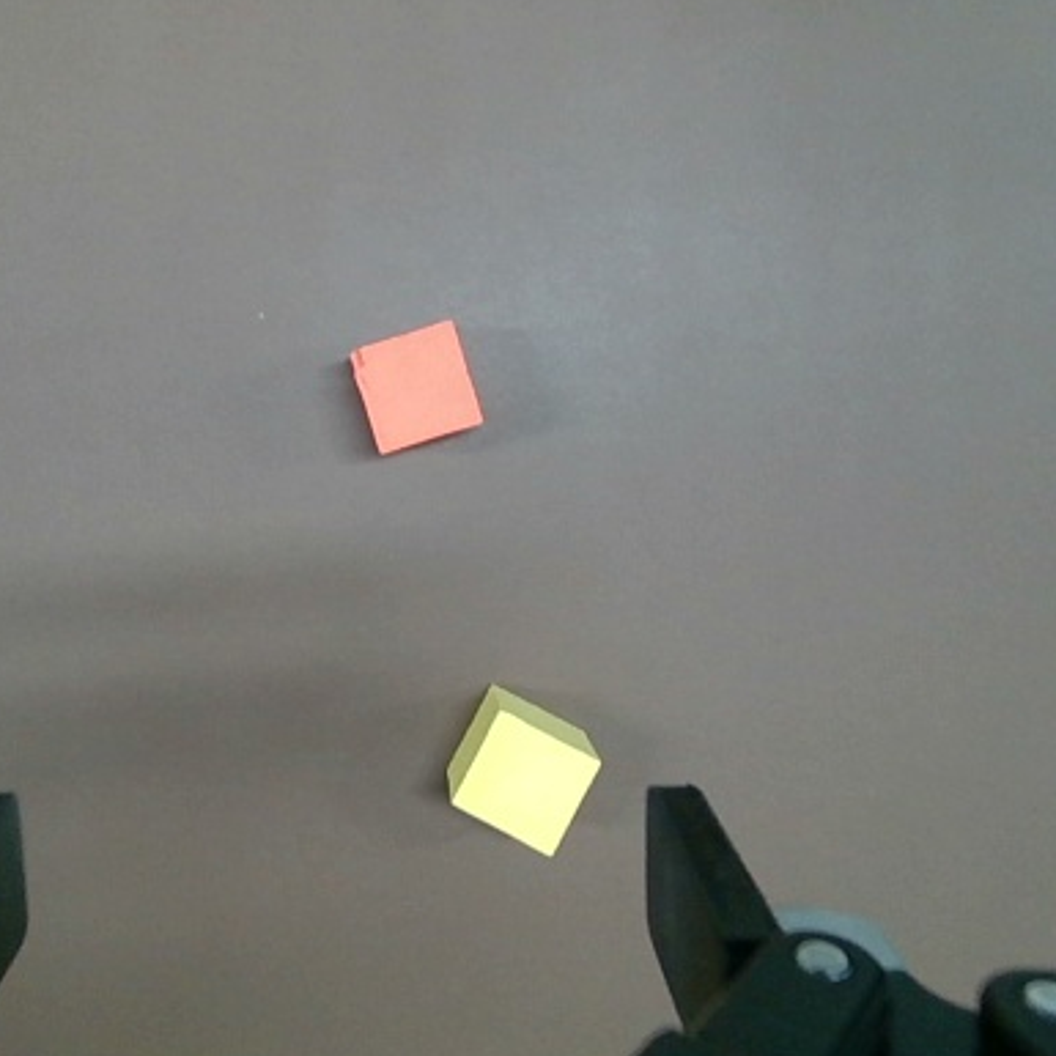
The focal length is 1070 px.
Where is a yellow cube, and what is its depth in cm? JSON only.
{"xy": [525, 772], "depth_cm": 58.0}
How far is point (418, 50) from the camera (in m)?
0.637
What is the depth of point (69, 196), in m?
0.635
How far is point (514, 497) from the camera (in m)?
0.638
